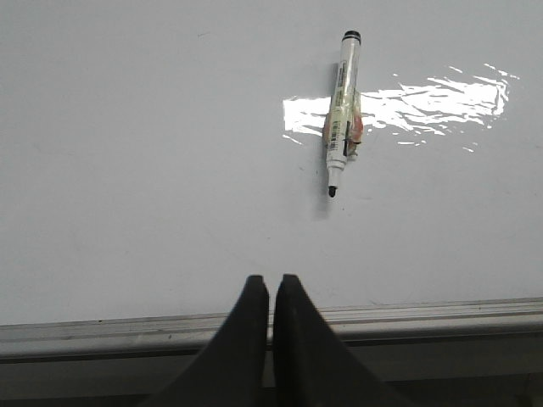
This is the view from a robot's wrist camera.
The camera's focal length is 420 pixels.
<question>If this image were split down the middle into two tiles, which tile would hold the part of the whiteboard at <163, 177>, left or right?</question>
<answer>left</answer>
<question>To centre the whiteboard at <163, 177> in the next shot, should the wrist yaw left or right?</question>
<answer>left</answer>
